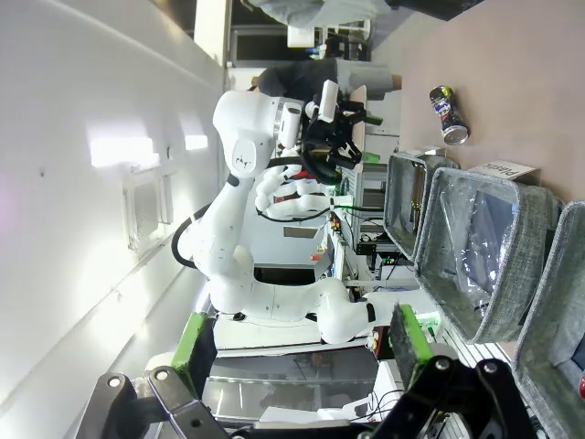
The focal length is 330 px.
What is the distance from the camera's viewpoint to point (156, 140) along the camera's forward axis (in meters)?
3.053

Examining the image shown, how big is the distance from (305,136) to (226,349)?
152.69 inches

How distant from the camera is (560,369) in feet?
0.955

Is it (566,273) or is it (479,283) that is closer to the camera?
(566,273)

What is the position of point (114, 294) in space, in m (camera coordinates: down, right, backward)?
(0.525, -1.347, -2.225)

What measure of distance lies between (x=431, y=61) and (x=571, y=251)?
647 mm

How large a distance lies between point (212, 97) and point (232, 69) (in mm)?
646

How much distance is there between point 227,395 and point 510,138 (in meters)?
3.822

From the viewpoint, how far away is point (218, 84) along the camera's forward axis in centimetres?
507.4

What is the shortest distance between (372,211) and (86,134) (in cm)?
206.8

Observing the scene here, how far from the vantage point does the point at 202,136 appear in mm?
4451

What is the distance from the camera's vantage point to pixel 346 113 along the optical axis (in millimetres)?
662

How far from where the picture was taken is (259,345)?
4026 millimetres

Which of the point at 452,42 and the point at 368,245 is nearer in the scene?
the point at 452,42

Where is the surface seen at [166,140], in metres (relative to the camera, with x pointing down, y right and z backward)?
(-0.902, -1.340, -3.278)

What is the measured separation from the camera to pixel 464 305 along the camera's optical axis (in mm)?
495

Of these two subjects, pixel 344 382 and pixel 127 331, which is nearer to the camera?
pixel 127 331

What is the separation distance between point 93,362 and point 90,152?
1.445 meters

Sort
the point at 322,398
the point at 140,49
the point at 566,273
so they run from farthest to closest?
the point at 322,398, the point at 140,49, the point at 566,273

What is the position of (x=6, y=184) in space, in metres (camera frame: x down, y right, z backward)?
(-0.205, -1.427, -1.202)

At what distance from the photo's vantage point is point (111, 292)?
219.6 centimetres

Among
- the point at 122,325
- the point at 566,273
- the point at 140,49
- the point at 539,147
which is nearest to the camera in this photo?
the point at 566,273

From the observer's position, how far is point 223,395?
11.238ft
